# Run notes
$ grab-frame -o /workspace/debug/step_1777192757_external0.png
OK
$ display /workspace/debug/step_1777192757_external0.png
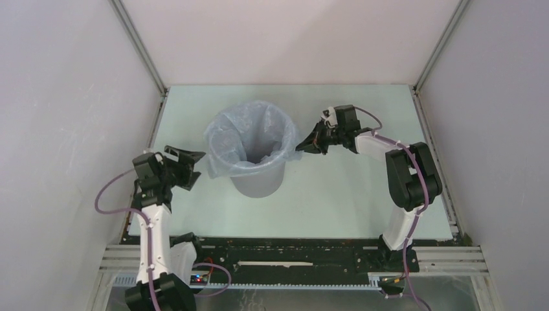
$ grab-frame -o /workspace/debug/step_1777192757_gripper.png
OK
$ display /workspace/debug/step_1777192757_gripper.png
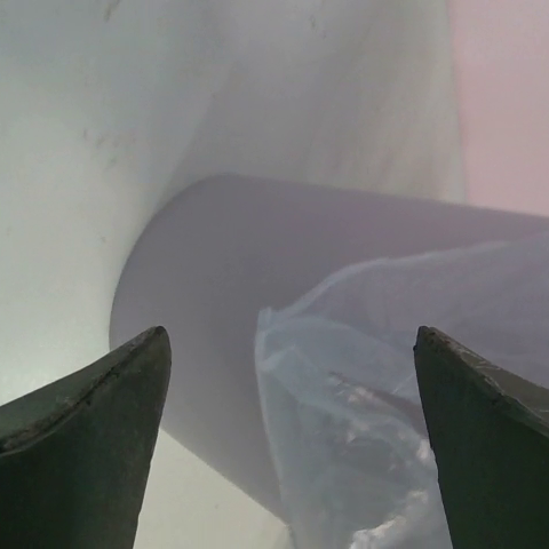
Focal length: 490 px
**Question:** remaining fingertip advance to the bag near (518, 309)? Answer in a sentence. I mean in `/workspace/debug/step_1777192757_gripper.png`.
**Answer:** The bag near (518, 309) is 2.1 centimeters ahead.

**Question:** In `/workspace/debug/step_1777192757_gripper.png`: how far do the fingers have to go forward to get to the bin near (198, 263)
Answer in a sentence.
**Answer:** It's 9.2 centimeters.

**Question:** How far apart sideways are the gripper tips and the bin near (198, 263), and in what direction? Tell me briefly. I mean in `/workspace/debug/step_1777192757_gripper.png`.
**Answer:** 5.1 centimeters left to line up with the bin near (198, 263).

